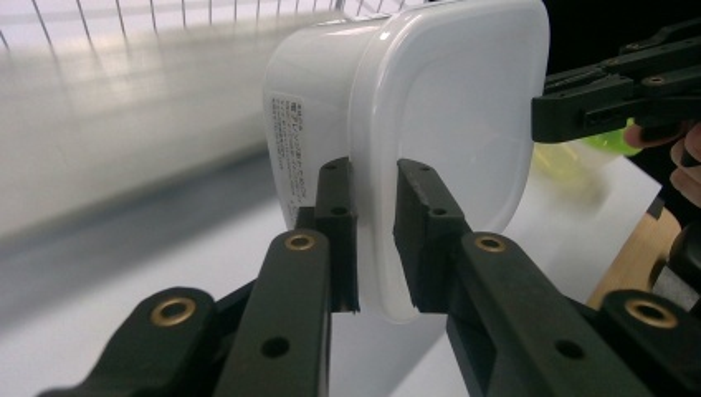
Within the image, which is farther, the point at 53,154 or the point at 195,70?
the point at 195,70

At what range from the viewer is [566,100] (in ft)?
0.53

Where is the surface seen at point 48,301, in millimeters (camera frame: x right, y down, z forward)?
(-152, 53, 179)

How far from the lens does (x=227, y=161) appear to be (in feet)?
0.82

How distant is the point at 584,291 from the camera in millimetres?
285

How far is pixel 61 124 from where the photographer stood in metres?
0.23

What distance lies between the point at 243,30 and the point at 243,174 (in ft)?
0.56

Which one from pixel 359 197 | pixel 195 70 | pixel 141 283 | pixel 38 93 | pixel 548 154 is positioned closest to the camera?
pixel 359 197

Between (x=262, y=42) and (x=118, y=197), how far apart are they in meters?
0.21

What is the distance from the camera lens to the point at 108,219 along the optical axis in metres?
0.21

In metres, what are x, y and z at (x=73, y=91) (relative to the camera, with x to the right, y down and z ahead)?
(-0.189, -0.073, 0.244)

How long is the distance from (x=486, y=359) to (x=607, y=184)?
0.42 m

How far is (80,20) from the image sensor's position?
0.988ft

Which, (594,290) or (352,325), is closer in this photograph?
(352,325)

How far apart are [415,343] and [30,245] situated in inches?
8.87

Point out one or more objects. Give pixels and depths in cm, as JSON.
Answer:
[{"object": "container", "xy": [414, 141], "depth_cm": 14.8}]

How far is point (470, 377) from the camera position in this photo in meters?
0.07

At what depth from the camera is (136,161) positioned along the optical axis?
0.23m
